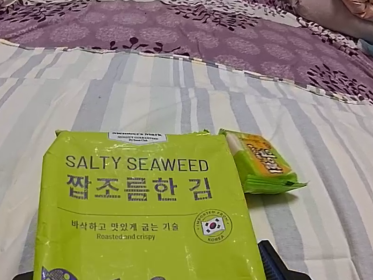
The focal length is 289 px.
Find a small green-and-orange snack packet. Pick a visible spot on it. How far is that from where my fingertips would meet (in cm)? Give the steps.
Where the fingertips would meet: at (158, 245), depth ≈ 13.1 cm
Small green-and-orange snack packet: at (261, 163), depth ≈ 22.9 cm
Forward = object depth - fingertip depth = 22.9 - 13.1 = 9.8 cm
Right of the fingertips ≈ 8.5 cm
Down from the fingertips ≈ -4.0 cm
Straight-line distance = √(forward² + right² + down²) = √(9.8² + 8.5² + (-4.0)²) = 13.6 cm
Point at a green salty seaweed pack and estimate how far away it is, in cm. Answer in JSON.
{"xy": [148, 262], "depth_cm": 9.3}
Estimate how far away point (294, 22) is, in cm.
98.6
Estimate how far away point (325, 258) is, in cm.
20.5
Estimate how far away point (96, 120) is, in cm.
30.8
